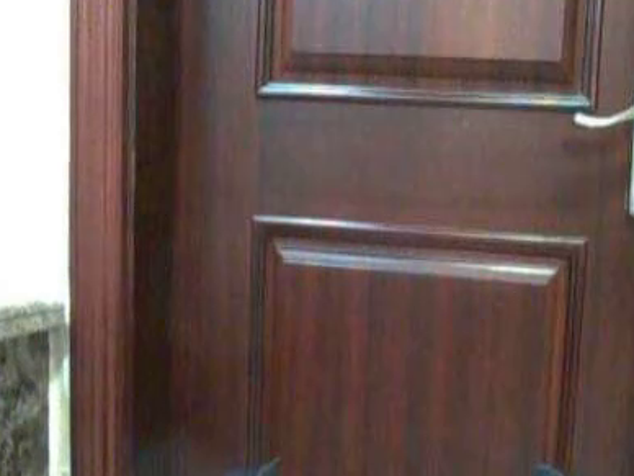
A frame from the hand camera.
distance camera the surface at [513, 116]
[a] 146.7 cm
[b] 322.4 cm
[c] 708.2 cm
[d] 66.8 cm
[d] 66.8 cm

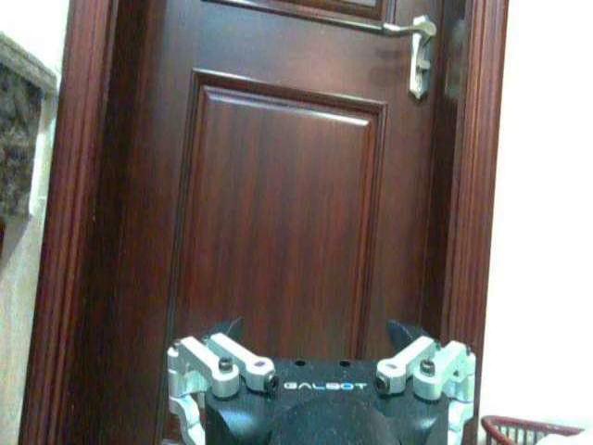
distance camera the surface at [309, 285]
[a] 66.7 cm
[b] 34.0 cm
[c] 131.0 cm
[a] 66.7 cm

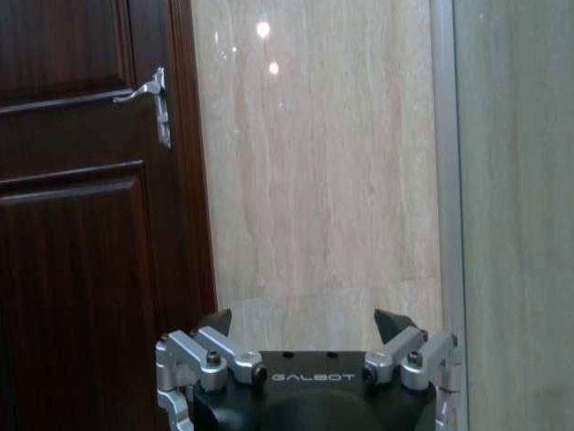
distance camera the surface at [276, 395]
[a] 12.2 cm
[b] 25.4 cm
[a] 12.2 cm

